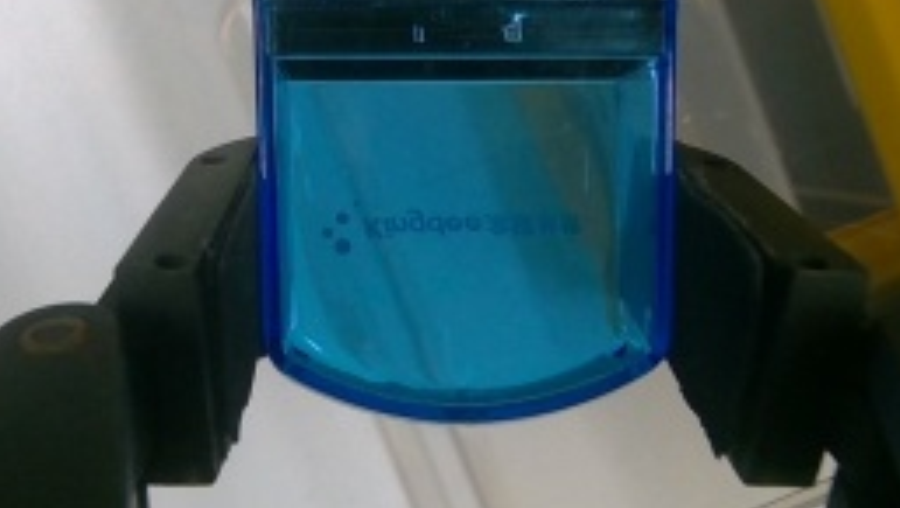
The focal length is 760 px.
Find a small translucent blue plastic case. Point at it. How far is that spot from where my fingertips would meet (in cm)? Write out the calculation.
Where the fingertips would meet: at (454, 222), depth ≈ 11.2 cm
Small translucent blue plastic case: at (464, 40), depth ≈ 8.7 cm
Forward = object depth - fingertip depth = 8.7 - 11.2 = -2.5 cm
Right of the fingertips ≈ -0.1 cm
Down from the fingertips ≈ -2.2 cm
Straight-line distance = √(forward² + right² + down²) = √((-2.5)² + (-0.1)² + (-2.2)²) = 3.3 cm
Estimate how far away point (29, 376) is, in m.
0.064
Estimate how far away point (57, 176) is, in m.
0.315
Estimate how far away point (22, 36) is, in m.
0.312
